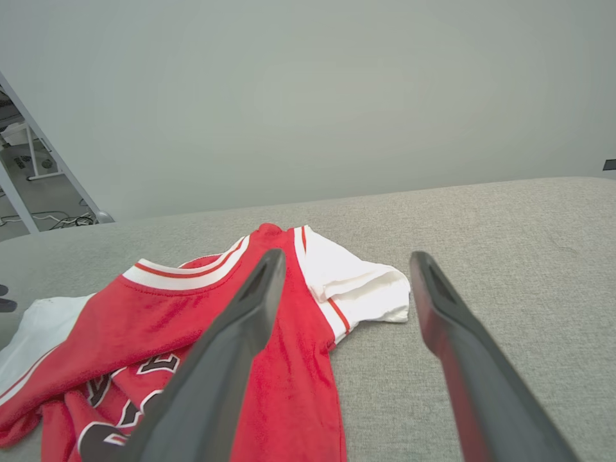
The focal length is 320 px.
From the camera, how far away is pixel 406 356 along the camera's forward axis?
0.22 meters

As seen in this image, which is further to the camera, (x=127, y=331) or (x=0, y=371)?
(x=0, y=371)

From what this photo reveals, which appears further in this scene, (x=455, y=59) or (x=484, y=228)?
(x=455, y=59)

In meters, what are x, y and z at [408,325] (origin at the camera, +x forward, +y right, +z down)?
(0.238, 0.078, 0.074)

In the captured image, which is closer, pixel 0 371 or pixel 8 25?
pixel 0 371

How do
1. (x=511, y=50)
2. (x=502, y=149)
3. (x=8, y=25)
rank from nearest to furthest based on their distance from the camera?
(x=511, y=50) < (x=502, y=149) < (x=8, y=25)

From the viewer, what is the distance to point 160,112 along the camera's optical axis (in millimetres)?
649

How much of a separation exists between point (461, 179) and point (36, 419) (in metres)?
0.64

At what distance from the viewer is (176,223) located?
47.4cm

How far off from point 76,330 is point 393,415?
0.808 ft

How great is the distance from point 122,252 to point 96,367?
23.3 centimetres

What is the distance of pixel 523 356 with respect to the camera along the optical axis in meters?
0.20

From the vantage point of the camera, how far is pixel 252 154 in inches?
25.71

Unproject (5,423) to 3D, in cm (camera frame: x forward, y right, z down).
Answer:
(23.5, -22.2, 14.2)

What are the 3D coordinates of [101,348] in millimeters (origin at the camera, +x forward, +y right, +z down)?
(231, -145, 83)

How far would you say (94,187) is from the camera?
2.786 feet

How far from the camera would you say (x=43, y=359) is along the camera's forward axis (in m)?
0.28

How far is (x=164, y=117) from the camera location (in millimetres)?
652

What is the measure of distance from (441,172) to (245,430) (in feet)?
1.72

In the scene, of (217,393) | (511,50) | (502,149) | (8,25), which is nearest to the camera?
(217,393)

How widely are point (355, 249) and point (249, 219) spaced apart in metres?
0.17

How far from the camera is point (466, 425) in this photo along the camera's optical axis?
0.206ft

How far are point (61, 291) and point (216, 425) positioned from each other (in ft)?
1.40
